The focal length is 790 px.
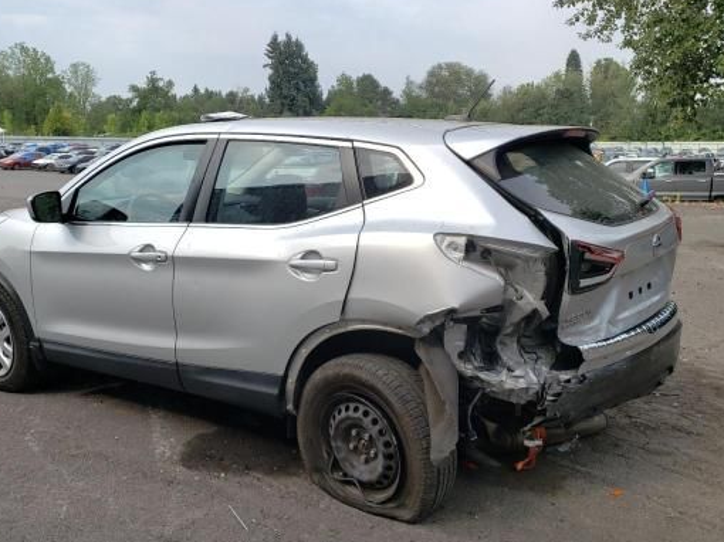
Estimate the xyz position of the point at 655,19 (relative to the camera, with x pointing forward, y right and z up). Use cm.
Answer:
(2191, 799, 688)

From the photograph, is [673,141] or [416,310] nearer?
[416,310]

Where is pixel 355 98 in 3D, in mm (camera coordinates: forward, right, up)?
(54449, -446, 11822)

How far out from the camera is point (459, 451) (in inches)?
157

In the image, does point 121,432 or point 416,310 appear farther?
point 121,432

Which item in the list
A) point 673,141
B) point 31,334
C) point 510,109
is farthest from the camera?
point 673,141

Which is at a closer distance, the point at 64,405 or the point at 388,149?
the point at 388,149

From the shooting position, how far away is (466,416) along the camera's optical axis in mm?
3531

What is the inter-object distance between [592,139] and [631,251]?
0.95m

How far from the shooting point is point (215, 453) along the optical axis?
4.35 m

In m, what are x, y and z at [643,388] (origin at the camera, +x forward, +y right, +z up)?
(3.86, 1.36, -0.57)

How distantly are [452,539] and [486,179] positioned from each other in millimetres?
1601

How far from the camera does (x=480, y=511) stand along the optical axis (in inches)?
148

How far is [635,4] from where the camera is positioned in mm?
22469

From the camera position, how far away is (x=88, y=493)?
12.6 feet

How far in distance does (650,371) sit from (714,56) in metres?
20.3

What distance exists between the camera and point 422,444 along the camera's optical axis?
341cm

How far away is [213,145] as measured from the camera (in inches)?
169

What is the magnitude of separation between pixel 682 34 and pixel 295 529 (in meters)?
21.4

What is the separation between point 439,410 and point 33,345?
9.47 feet

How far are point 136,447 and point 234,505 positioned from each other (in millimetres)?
939

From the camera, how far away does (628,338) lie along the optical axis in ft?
12.2

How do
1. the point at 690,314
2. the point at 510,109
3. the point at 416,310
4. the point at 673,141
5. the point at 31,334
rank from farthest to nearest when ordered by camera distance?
the point at 673,141
the point at 510,109
the point at 690,314
the point at 31,334
the point at 416,310
